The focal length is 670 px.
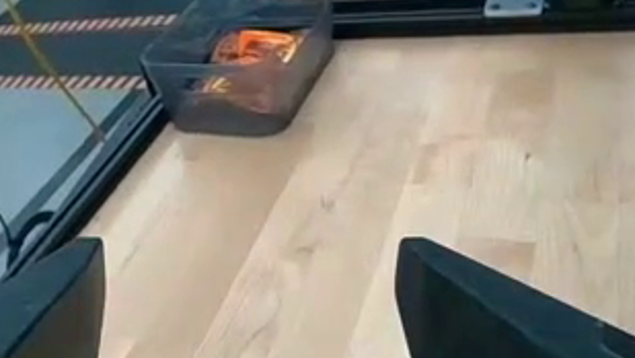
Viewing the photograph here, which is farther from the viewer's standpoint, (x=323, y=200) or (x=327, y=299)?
(x=323, y=200)

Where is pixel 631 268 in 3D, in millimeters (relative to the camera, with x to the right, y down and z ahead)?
(185, 53, 443)

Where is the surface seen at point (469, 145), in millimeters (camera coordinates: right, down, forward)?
(117, -27, 563)

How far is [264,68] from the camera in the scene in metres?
0.575

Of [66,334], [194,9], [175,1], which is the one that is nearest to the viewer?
[66,334]

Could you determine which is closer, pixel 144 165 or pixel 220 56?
pixel 144 165

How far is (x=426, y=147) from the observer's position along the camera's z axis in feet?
1.867

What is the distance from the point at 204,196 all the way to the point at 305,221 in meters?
0.099

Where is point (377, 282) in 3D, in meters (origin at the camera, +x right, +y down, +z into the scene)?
(0.037, 0.069, 0.461)

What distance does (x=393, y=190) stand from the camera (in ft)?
1.750

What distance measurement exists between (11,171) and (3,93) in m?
0.691

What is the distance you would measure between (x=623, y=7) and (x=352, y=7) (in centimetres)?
26.4

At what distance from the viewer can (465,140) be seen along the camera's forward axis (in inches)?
22.37

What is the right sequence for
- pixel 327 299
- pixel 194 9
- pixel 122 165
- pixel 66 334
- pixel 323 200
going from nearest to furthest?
pixel 66 334 → pixel 327 299 → pixel 323 200 → pixel 122 165 → pixel 194 9

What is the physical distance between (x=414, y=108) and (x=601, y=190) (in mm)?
173

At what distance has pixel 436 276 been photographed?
9.7 centimetres

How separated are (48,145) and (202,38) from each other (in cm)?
187.0

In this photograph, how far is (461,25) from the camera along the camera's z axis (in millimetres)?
699

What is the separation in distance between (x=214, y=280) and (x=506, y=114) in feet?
0.922

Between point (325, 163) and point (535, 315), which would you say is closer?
point (535, 315)

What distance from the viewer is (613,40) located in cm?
64.8

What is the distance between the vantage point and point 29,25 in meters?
3.385

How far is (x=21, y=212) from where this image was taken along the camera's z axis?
205.6cm
